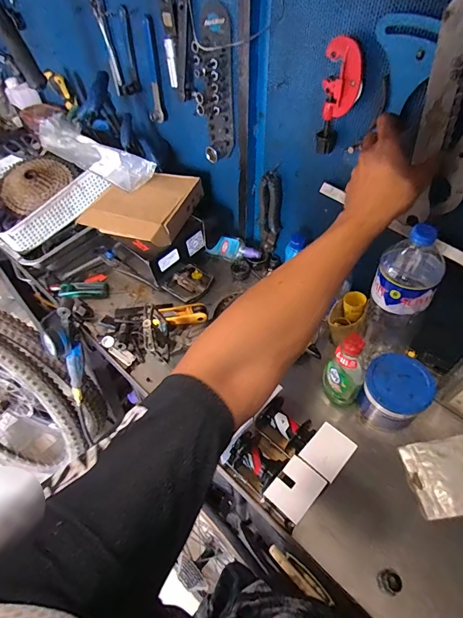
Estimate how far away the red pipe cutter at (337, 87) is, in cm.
52.9
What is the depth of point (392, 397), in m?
0.576
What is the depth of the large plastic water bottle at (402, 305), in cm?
60.8
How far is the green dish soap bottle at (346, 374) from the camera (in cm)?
62.8
